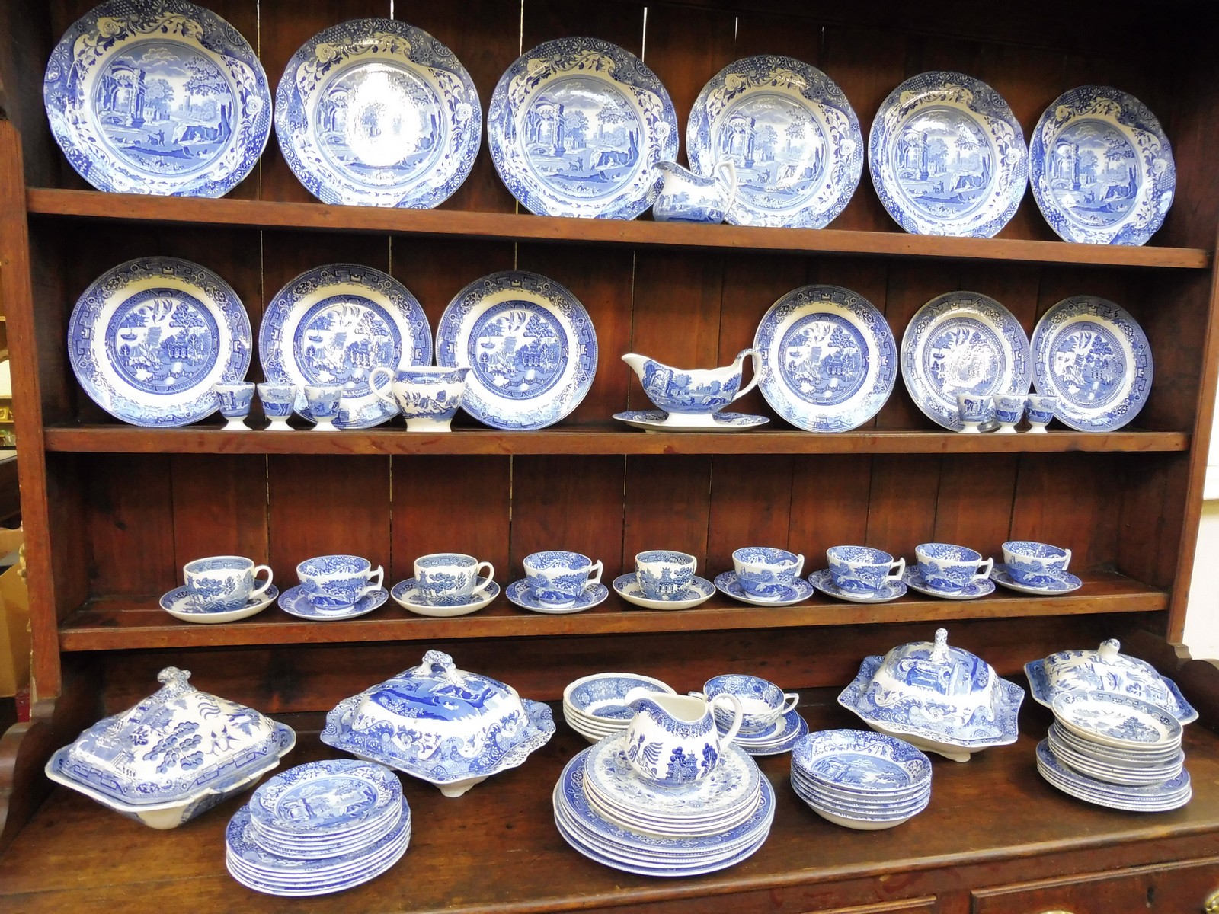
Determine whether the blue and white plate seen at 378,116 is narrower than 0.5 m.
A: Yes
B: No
A
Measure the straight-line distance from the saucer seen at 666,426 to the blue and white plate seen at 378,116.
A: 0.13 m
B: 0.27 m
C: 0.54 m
C
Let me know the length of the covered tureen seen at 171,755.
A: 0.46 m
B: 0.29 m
B
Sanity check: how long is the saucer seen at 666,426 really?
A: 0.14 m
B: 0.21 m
B
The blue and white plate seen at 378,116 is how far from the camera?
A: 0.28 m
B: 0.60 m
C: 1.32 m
C
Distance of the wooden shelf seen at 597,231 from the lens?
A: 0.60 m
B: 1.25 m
B
